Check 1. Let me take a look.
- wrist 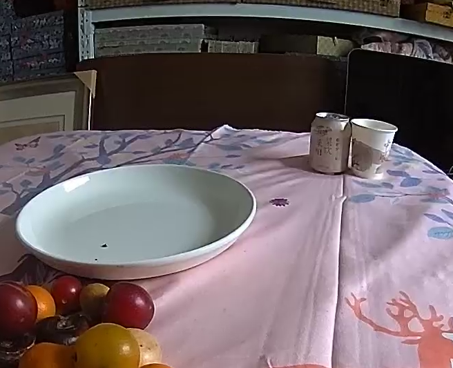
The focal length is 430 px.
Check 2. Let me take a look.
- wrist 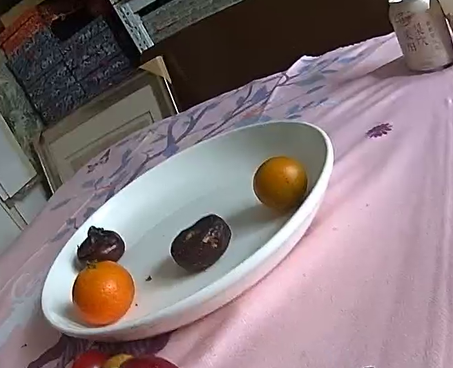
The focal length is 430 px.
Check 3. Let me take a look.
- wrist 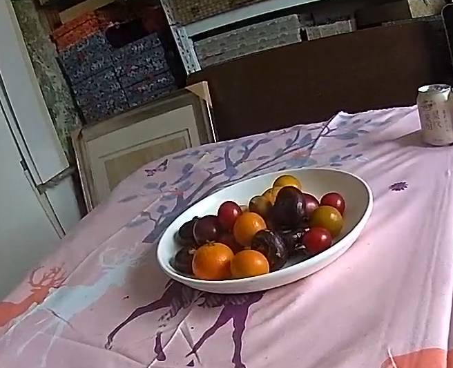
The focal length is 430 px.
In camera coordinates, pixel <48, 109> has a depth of 1.753 metres.
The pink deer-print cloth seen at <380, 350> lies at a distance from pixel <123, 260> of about 0.401 metres.
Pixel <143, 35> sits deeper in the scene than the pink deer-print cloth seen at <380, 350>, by 1.513 metres.
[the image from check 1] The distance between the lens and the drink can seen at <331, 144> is 0.651 metres.
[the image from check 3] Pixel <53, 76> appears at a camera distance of 1.794 metres.
